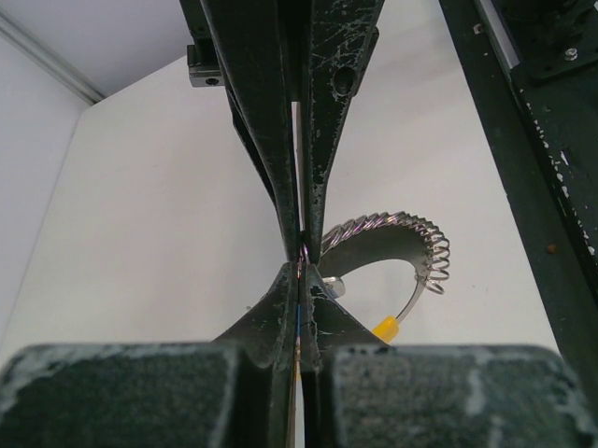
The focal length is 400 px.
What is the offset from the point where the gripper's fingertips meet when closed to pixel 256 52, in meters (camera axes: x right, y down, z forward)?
(-0.013, -0.070, -0.028)

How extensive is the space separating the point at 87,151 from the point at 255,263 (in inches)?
19.41

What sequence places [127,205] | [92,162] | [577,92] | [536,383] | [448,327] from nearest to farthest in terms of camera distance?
[536,383] → [448,327] → [577,92] → [127,205] → [92,162]

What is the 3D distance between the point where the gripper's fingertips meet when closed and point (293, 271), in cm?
1.4

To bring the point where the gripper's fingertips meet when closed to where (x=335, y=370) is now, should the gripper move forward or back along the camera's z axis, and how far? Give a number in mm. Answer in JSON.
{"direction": "back", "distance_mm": 116}

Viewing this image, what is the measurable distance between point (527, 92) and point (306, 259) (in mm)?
316

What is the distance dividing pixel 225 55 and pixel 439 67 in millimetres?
379

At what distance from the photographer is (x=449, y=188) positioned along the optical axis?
0.366 meters

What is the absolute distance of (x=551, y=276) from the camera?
30.0 centimetres

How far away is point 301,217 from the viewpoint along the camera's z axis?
0.165 meters

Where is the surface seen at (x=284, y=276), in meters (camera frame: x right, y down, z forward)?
(-0.005, 0.017, 0.128)

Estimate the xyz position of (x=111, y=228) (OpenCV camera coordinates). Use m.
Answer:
(-0.277, 0.006, 0.597)

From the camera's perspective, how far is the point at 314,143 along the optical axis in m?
0.141

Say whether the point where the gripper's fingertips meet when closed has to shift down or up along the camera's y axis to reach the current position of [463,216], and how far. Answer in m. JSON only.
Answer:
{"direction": "up", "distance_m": 0.025}

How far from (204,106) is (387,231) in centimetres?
48.8

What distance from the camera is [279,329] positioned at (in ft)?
0.284

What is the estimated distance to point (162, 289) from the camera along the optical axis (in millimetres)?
486

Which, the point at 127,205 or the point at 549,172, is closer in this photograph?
the point at 549,172

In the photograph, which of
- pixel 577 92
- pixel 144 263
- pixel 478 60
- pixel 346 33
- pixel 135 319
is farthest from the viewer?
pixel 144 263

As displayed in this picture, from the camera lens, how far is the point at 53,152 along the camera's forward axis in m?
0.758

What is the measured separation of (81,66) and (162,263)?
0.544 meters

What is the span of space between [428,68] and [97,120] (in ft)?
2.074

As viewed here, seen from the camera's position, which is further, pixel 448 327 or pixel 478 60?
pixel 478 60

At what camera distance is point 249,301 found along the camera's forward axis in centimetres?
41.5

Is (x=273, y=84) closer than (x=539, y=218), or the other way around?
(x=273, y=84)

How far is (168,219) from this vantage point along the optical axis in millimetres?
540

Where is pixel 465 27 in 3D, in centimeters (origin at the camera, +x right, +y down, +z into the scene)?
(18.7, -22.0, 44.6)
